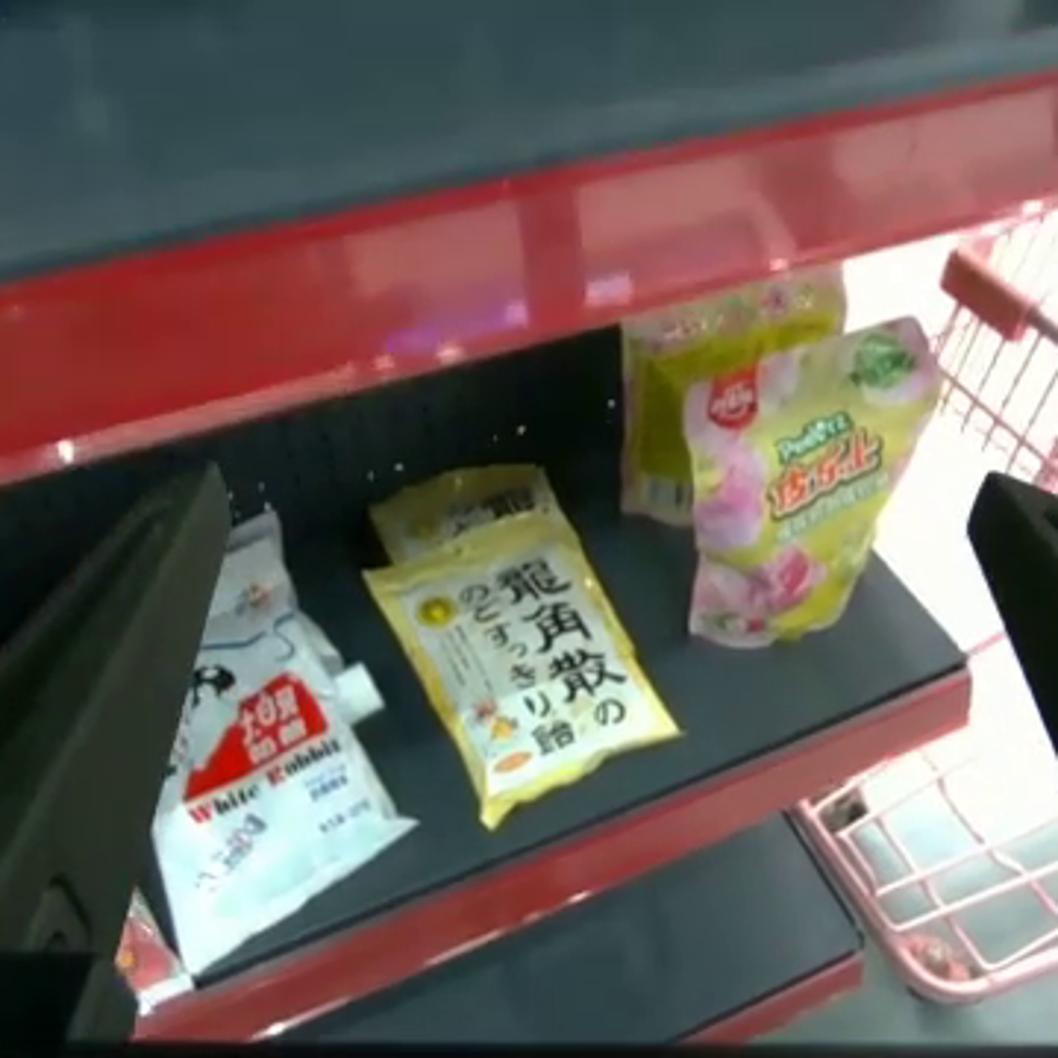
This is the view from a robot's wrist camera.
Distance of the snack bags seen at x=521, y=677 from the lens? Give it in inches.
23.4
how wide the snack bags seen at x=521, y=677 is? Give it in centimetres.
13.1
